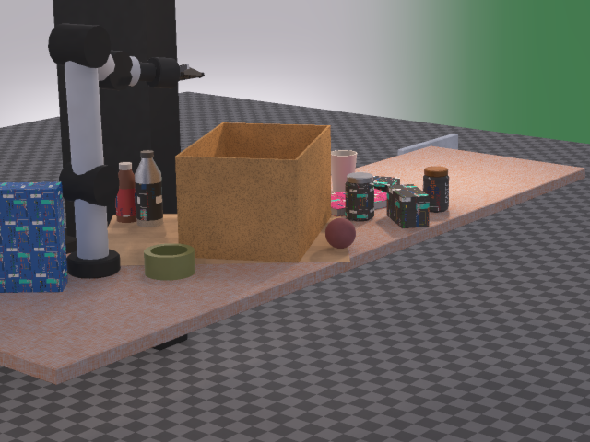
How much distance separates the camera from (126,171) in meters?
3.047

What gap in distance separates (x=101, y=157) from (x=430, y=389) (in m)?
1.644

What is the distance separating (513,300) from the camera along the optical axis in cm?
471.3

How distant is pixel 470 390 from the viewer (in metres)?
3.906

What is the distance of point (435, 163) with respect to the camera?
143.30 inches

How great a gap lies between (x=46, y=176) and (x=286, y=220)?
13.861 feet

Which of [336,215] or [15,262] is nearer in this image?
[15,262]

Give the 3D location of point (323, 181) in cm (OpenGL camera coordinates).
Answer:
(6.4, 8.9, -297.2)

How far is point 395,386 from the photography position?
12.955ft

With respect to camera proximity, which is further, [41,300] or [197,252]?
[197,252]

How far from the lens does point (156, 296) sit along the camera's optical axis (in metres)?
2.537

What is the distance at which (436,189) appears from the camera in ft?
10.173

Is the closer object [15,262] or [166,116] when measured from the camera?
[15,262]

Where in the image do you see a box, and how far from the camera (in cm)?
(407,205), 297.5 cm

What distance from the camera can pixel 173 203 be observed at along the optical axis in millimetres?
4205

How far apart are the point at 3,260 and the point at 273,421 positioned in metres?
1.358

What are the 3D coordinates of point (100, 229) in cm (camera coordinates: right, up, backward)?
(-39.5, -1.8, -264.9)

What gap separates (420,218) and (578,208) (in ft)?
10.305

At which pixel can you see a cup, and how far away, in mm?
[342, 168], 3274 mm
